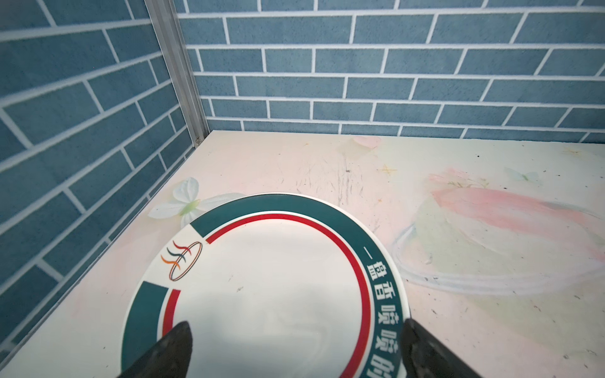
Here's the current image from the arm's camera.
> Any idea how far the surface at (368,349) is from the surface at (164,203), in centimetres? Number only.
27.6
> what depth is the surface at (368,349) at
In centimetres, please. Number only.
12.2
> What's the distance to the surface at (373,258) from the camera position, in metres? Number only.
0.162
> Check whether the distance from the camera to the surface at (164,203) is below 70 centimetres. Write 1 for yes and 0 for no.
1
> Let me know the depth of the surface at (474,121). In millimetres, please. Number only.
408
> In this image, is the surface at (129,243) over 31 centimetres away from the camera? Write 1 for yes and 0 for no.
0
